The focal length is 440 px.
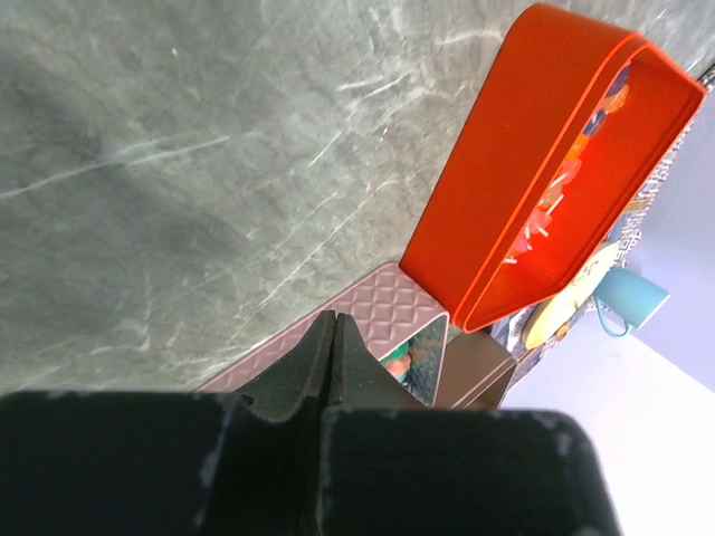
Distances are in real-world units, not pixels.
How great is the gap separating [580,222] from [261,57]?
12.70 inches

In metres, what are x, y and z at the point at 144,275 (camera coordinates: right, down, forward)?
(-0.084, 0.002, 0.172)

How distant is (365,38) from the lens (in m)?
0.170

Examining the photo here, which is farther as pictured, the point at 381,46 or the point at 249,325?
the point at 249,325

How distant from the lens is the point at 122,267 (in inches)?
6.44

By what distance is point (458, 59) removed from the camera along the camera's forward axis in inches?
8.26

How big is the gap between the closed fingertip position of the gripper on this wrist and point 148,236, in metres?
0.079

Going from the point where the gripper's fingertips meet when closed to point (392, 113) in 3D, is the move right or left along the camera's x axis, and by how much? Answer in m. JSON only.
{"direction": "right", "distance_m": 0.023}

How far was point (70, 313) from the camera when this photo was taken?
16.2 centimetres

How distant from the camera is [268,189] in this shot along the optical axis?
0.609 feet

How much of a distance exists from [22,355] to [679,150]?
0.776 metres

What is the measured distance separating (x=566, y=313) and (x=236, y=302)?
0.673 m

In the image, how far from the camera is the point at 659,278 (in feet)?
2.678

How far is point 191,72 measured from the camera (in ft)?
0.449

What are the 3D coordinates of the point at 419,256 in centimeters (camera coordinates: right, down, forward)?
(4.1, -0.9, 28.0)

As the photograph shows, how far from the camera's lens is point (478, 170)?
0.796ft

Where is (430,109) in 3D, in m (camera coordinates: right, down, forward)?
(0.038, -0.081, 0.220)

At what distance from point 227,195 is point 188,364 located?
9.7 cm

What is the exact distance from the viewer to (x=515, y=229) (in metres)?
0.234

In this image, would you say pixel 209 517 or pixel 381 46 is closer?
pixel 209 517

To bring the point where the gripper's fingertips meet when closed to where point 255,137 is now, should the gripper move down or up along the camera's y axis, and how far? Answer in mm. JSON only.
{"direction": "up", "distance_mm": 68}

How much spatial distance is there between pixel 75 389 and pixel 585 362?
3.352 feet

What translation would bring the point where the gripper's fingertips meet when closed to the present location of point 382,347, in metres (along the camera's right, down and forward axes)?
(0.021, 0.025, 0.093)

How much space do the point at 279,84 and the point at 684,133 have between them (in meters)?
0.619

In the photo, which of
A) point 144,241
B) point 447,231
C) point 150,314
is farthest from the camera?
point 447,231

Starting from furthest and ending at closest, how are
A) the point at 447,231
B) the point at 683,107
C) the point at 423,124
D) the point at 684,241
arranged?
the point at 684,241 > the point at 683,107 > the point at 447,231 > the point at 423,124
